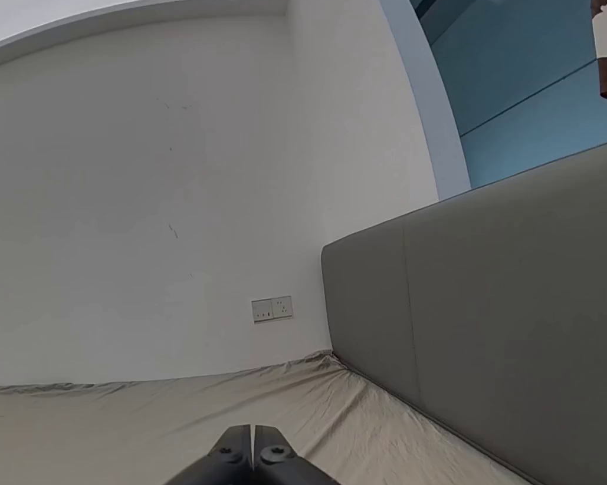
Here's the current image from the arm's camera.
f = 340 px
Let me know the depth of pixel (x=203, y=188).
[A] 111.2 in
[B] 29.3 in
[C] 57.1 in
[C]

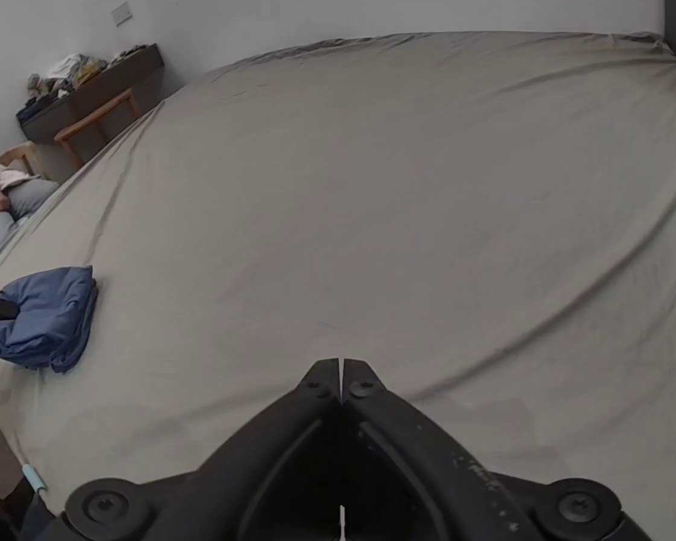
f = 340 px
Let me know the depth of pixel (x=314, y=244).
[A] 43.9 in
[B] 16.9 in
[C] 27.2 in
[B]

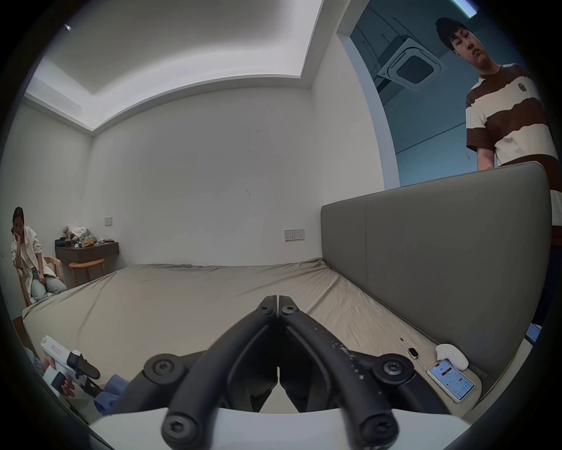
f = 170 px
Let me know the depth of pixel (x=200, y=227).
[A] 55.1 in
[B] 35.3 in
[A]

